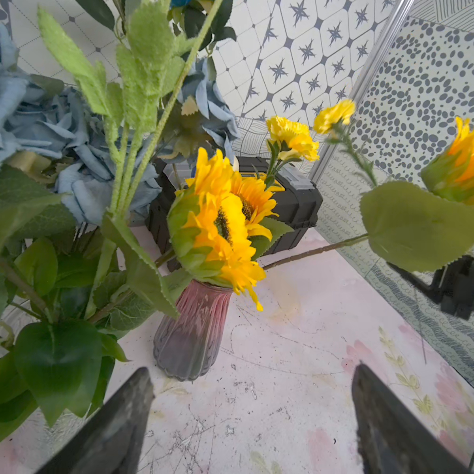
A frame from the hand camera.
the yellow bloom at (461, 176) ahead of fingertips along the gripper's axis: 10cm.
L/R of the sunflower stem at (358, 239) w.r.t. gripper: Right.
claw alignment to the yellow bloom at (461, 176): 13cm to the right, 4cm up.
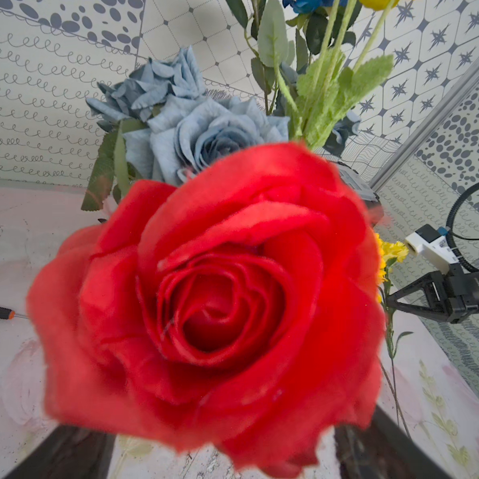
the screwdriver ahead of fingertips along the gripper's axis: 21cm.
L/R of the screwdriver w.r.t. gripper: Left.
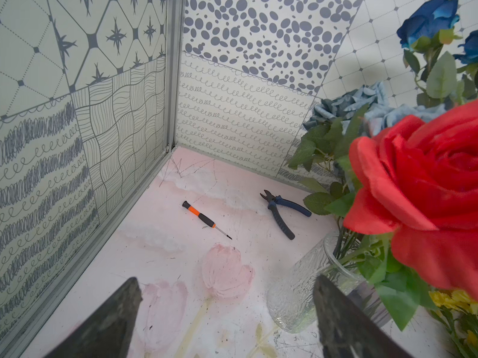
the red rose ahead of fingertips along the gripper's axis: 2cm.
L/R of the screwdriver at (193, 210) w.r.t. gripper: Left.
